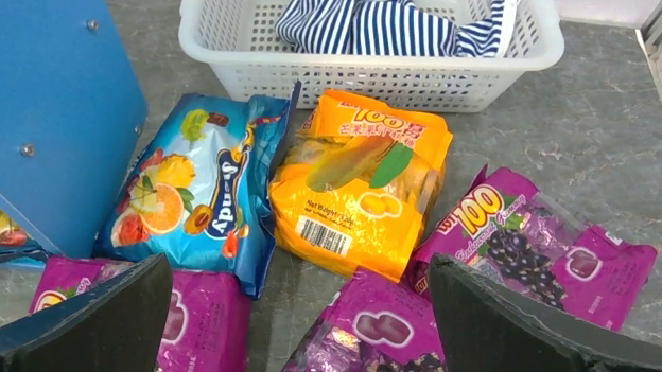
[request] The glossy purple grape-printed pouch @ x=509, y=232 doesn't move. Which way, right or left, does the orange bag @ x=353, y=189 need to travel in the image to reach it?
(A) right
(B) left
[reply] (A) right
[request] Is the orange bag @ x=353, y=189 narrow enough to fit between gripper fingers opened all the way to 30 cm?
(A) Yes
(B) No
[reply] (A) Yes
